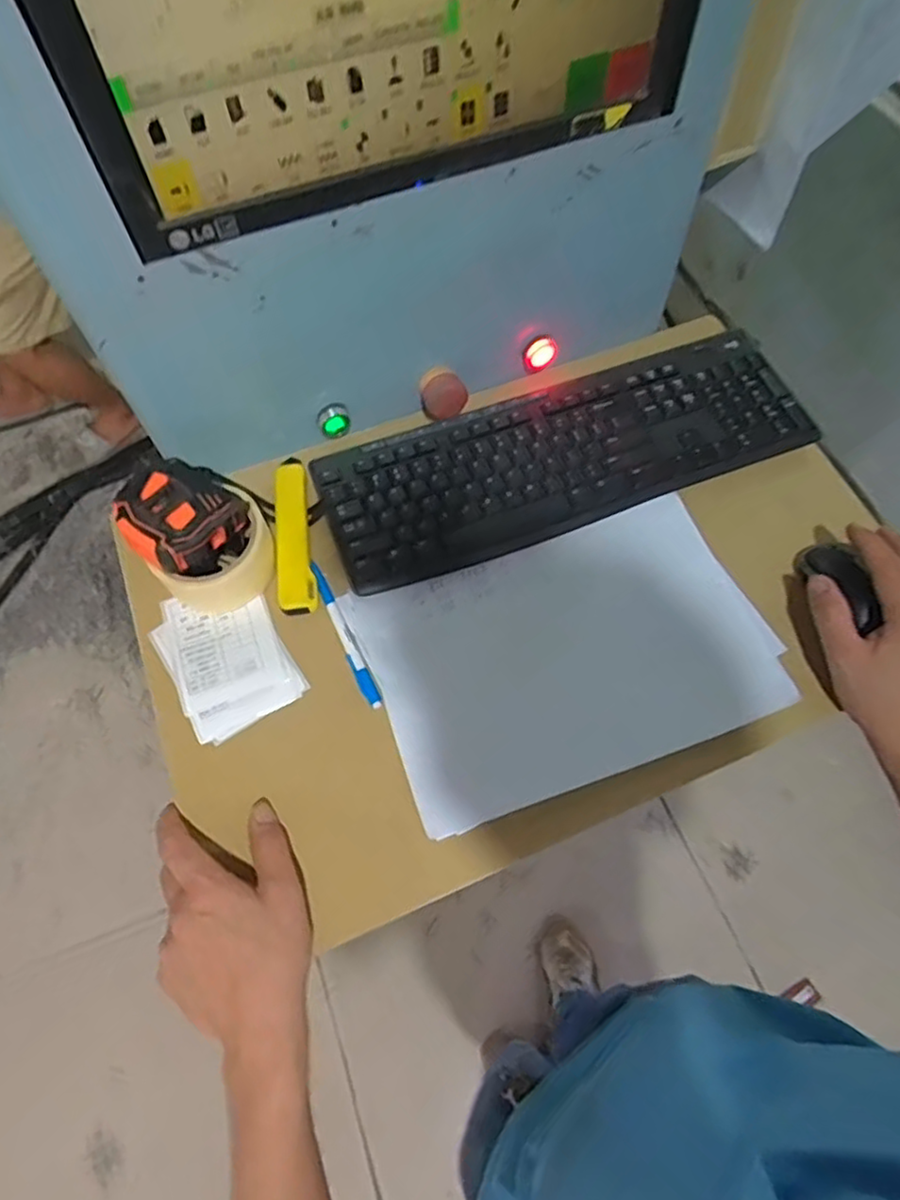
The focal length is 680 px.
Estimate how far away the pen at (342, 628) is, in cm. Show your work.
Opposite edges: (311, 564), (378, 708)
Real size across the line of sight ≈ 12.6 cm
Size in the image = √((378 - 311)² + (708 - 564)²) = 159 px
Depth = focal length · real size / size in the image = 680 · 12.6 / 159 = 53.9 cm
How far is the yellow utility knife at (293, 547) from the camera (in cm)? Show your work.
Opposite edges: (286, 461), (300, 614)
Real size across the line of sight ≈ 12.9 cm
Size in the image = √((300 - 286)² + (614 - 461)²) = 154 px
Depth = focal length · real size / size in the image = 680 · 12.9 / 154 = 57.0 cm
